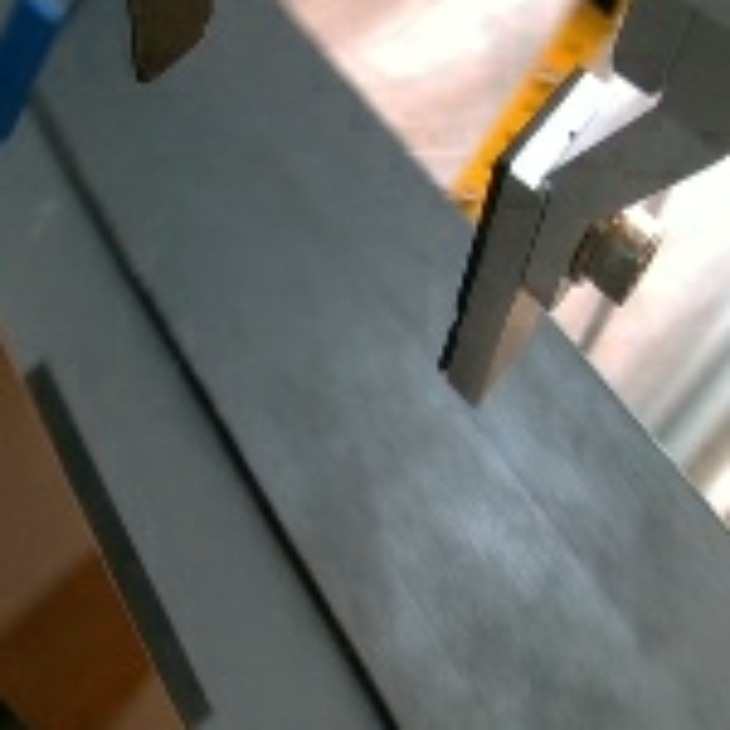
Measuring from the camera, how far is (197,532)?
0.358m

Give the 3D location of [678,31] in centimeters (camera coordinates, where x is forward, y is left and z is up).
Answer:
(9.1, -3.5, 2.8)

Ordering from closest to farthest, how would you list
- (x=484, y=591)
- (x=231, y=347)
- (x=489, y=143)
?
(x=484, y=591)
(x=231, y=347)
(x=489, y=143)

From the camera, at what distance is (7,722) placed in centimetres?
16.5

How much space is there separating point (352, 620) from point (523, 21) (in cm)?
37.5

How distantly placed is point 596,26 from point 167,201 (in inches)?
12.31

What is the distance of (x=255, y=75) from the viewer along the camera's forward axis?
0.547 m

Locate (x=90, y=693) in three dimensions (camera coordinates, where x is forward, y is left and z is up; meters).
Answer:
(0.185, 0.069, -0.062)

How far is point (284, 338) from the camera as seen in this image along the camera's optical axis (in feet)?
1.488

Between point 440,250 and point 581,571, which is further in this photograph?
point 440,250

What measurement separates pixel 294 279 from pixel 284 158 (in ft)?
0.261

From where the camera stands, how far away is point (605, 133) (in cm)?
10.0

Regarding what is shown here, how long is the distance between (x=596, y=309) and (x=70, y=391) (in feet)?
1.178

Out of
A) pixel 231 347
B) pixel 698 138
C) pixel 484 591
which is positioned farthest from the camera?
pixel 231 347

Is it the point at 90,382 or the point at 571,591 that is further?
the point at 571,591

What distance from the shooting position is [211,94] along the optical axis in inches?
21.03

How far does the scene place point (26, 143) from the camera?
474 millimetres

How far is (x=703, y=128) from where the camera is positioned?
0.094 m

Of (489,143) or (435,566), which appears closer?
(435,566)

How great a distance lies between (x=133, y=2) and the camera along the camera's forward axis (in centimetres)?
14.0

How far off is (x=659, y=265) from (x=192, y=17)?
1.436ft

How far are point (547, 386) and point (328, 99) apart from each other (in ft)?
0.710

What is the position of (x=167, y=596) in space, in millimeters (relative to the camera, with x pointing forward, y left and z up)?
(315, 83, -73)
